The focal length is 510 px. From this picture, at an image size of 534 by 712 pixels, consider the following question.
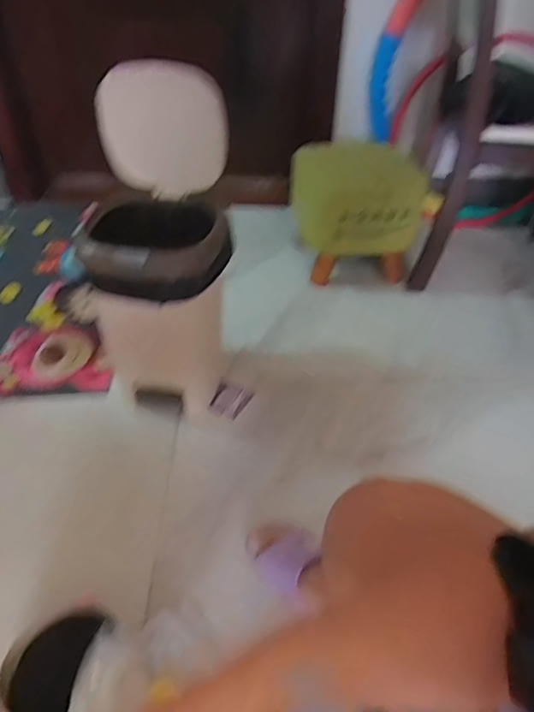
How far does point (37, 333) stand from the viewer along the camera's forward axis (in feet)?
3.802

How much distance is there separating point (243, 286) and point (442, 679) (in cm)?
113.3

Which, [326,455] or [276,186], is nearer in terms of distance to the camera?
[326,455]

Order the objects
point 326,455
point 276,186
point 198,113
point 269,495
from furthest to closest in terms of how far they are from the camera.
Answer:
point 276,186
point 326,455
point 269,495
point 198,113

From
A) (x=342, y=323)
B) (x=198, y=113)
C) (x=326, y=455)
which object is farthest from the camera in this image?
(x=342, y=323)

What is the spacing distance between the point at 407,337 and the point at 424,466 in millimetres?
360

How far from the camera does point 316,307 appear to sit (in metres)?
1.311

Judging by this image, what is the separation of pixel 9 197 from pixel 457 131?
137.3 centimetres

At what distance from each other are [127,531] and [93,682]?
0.564 meters

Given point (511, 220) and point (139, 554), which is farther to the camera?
point (511, 220)

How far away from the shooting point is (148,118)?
0.827 m

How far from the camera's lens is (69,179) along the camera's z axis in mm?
1643

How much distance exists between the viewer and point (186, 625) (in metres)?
0.693

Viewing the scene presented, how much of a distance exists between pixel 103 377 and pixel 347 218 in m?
0.668

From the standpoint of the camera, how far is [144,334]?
913 mm

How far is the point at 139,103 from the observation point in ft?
2.658

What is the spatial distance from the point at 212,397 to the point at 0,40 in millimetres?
1131

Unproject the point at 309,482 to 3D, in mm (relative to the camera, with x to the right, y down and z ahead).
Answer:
(80, 240, 970)

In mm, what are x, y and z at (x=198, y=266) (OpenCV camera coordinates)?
(-106, -138, 788)

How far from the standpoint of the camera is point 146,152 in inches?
34.44

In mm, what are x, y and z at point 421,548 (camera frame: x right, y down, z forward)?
(101, 127, 335)

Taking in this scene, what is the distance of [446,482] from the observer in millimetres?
1037

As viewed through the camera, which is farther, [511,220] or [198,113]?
[511,220]
